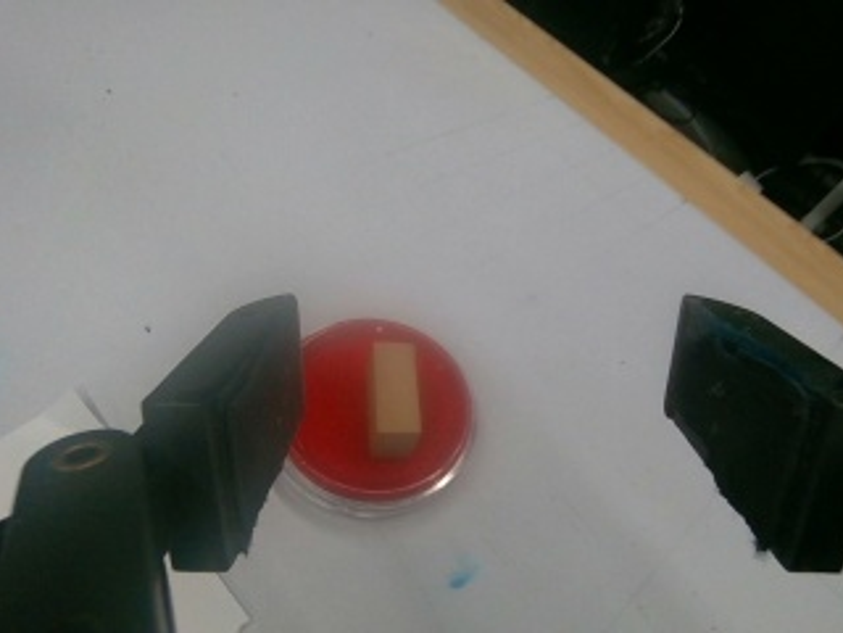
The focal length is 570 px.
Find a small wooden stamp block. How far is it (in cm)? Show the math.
Location: (393, 396)
Edges: (395, 344), (395, 454)
Apparent span = 454 - 344 = 110 px
Actual span: about 3.9 cm
Depth = focal length * actual span / apparent span = 570 * 3.9 / 110 = 20.2 cm
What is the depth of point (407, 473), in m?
0.204
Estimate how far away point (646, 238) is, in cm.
33.7
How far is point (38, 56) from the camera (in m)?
0.311
